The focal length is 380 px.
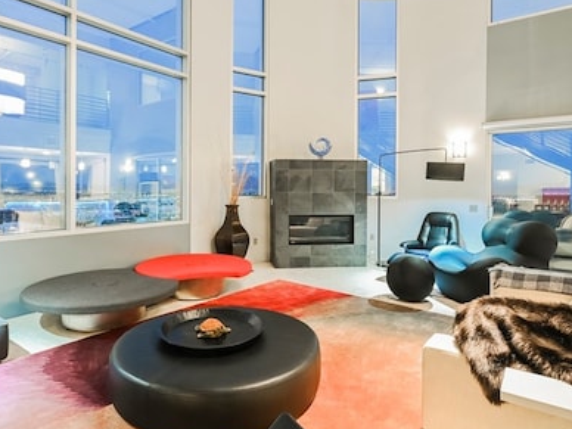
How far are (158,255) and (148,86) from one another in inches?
96.5

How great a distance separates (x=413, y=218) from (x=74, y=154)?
17.9 ft

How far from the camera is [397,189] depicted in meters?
7.07

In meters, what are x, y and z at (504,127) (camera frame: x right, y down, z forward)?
(3.40, -1.38, 6.11)

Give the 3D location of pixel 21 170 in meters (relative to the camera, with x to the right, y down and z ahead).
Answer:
(-2.93, -0.50, 4.07)

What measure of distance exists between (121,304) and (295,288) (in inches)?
93.8

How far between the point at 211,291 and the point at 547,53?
596cm

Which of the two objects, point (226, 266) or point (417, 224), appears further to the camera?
point (417, 224)

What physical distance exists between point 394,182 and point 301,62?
9.25 feet

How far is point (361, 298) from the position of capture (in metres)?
4.78

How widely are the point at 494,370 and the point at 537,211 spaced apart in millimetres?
5072

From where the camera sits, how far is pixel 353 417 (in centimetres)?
242

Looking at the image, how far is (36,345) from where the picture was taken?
3299 mm

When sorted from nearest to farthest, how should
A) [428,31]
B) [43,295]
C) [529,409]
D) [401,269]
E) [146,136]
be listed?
[529,409] → [43,295] → [401,269] → [146,136] → [428,31]

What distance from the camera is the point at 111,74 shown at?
4.85 meters

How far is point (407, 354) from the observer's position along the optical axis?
3290 millimetres

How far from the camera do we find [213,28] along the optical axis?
6.00 metres

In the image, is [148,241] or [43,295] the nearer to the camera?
[43,295]

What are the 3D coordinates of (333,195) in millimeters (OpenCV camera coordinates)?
(809, -355, 6680)

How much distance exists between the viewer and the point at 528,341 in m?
1.94

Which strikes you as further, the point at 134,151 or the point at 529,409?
the point at 134,151

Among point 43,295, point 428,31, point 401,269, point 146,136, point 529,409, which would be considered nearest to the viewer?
point 529,409

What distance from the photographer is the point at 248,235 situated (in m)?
6.58
